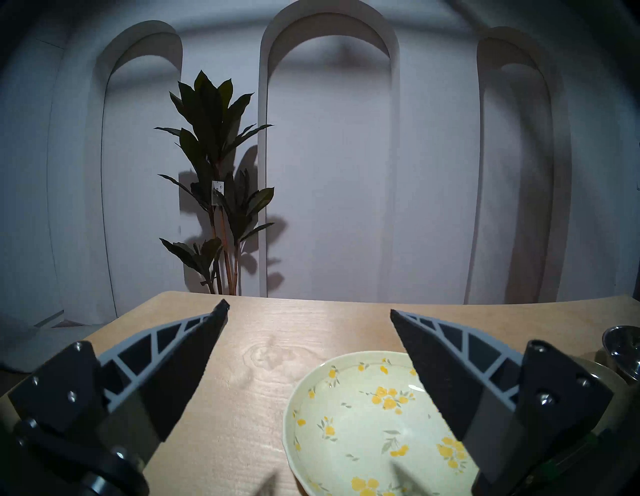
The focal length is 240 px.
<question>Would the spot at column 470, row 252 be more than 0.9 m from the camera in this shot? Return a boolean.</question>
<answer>True</answer>
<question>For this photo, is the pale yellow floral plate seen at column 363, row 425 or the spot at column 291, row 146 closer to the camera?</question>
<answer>pale yellow floral plate seen at column 363, row 425</answer>
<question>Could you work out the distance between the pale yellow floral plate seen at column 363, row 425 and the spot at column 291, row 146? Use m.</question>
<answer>1.55</answer>
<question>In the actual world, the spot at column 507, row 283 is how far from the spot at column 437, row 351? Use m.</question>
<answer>2.09</answer>
